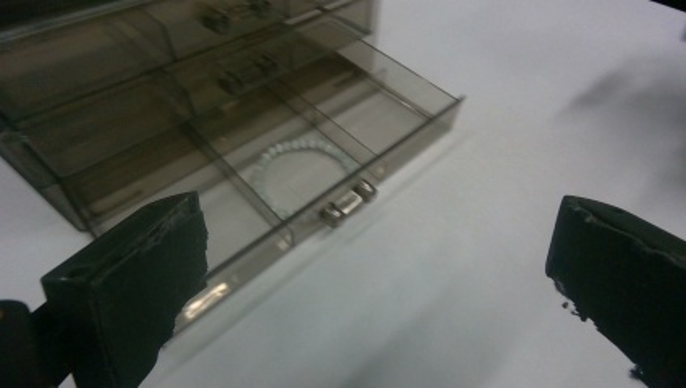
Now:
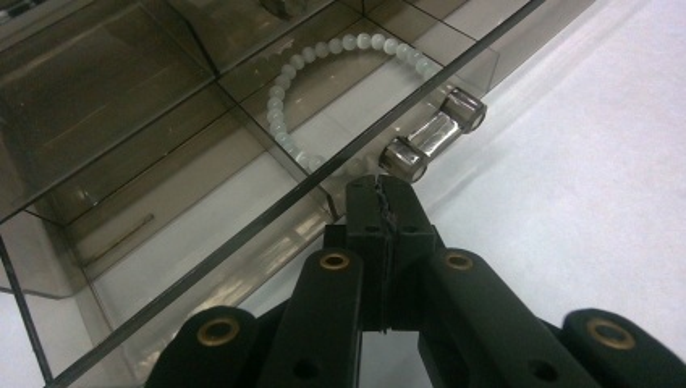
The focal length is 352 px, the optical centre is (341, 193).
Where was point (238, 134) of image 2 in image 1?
[196, 153]
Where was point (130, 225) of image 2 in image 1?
[126, 195]
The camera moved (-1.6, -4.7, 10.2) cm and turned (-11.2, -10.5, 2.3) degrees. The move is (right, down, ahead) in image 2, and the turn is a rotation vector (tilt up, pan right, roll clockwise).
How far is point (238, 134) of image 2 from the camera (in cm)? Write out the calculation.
Same point in image 1: (196, 153)
Lens distortion: small
With the camera's turn undone = (196, 153) rotated by (11.2, 10.5, -2.3) degrees = (260, 90)
Shift in y = 90 - 134 = -44 px
Pixels from centre = 90 - 193 = -103 px
Depth = (focal length × move down - pixels from centre × move ahead) / shift = (352 × (-4.7) - (-103) × 10.2) / (-44) = (-1654.4 - (-1050.6)) / (-44) = -603.8 / (-44) = 13.7 cm
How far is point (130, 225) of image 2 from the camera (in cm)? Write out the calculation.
Same point in image 1: (126, 195)
Lens distortion: small
With the camera's turn undone = (126, 195) rotated by (11.2, 10.5, -2.3) degrees = (203, 135)
Shift in y = 135 - 225 = -90 px
Pixels from centre = 135 - 193 = -58 px
Depth = (focal length × move down - pixels from centre × move ahead) / shift = (352 × (-4.7) - (-58) × 10.2) / (-90) = (-1654.4 - (-591.6)) / (-90) = -1062.8 / (-90) = 11.8 cm
